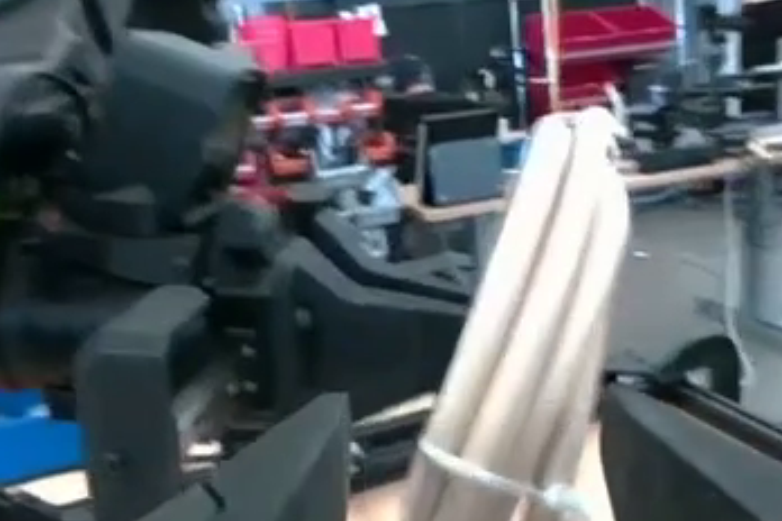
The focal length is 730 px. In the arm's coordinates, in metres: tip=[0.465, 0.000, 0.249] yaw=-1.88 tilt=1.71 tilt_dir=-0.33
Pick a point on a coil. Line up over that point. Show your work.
Coil: at (531, 313)
Going straight down, the gripper lands at: (475, 436)
Gap right in the picture: about 0.012 m
Gap up in the picture: about 0.006 m
Picture right, in the arm's axes = (cos(yaw), sin(yaw)) = (cos(-1.88), sin(-1.88)) = (-0.304, -0.953)
Picture up, in the arm's axes = (-sin(yaw), cos(yaw)) = (0.953, -0.304)
Move = gap right * picture right + gap up * picture up = 0.012 * (-0.304, -0.953) + 0.006 * (0.953, -0.304) = (0.002, -0.013) m
Goal = tip + move = (0.465, 0.000) + (0.002, -0.013) = (0.467, -0.013) m
Length of the move = sqrt(0.002^2 + (-0.013)^2) = 0.013 m
Lined up to begin with (within 0.02 m)? 0.013 < 0.02, so yes
